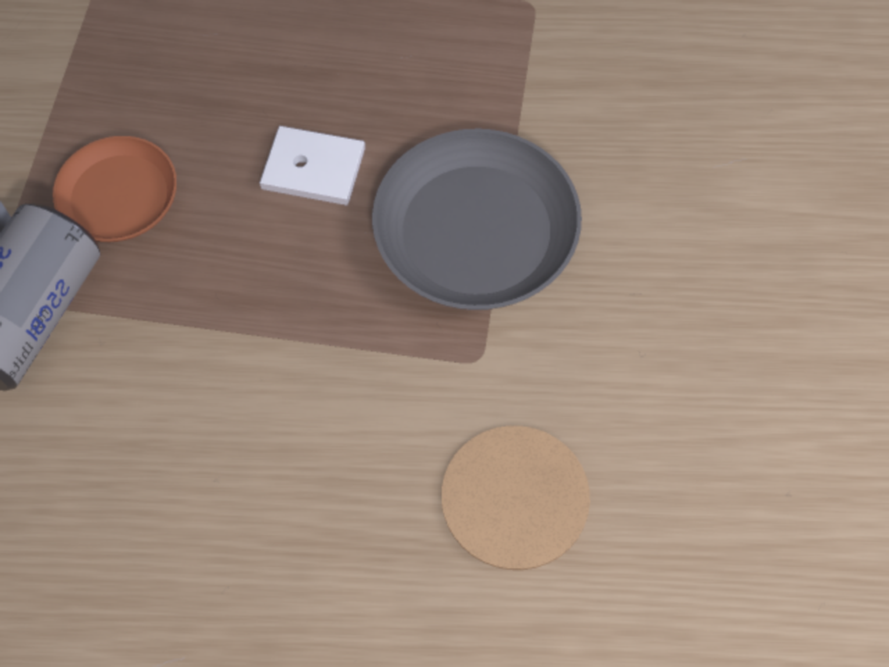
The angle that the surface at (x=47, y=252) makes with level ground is 32°.
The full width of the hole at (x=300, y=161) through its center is 11 millimeters.
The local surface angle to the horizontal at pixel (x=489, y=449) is 0°.
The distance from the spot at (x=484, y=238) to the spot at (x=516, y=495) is 202 millimeters.
